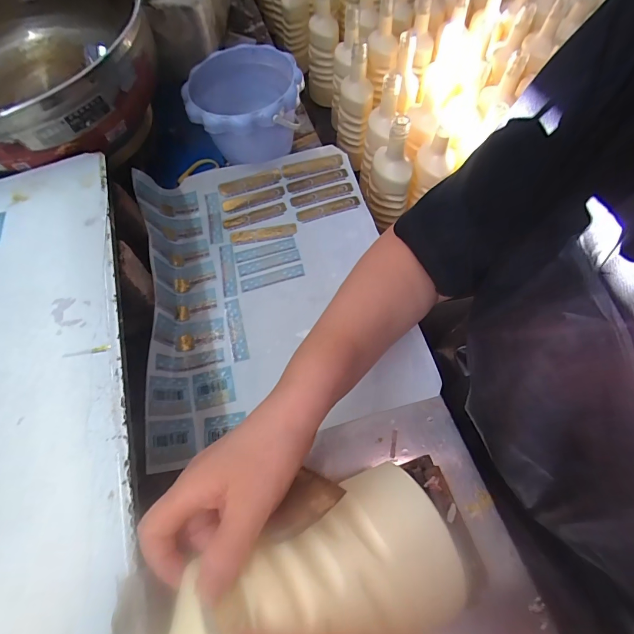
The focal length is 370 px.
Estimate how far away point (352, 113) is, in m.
0.782
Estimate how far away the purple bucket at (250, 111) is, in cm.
52.6
